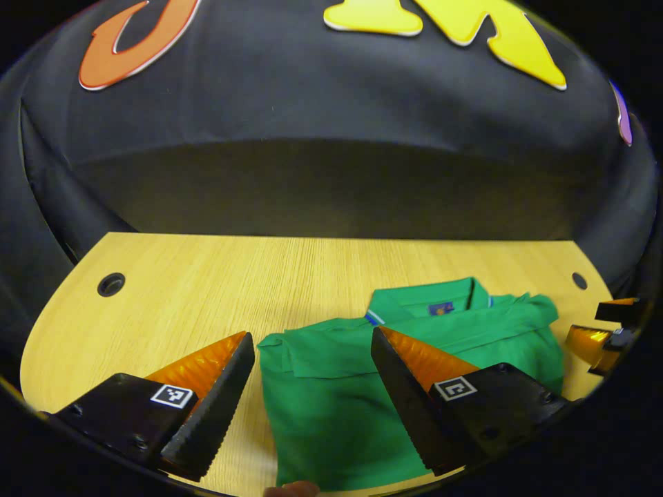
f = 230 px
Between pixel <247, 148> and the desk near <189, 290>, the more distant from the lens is the desk near <189, 290>.
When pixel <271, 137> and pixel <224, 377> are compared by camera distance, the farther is pixel <271, 137>.
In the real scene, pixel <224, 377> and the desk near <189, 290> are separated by 0.183 m, point to point.
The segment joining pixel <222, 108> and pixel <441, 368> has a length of 0.265 m.
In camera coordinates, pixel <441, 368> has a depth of 0.085 m.
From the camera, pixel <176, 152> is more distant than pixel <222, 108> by 0.028 m.
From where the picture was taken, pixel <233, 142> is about 0.168 m away.
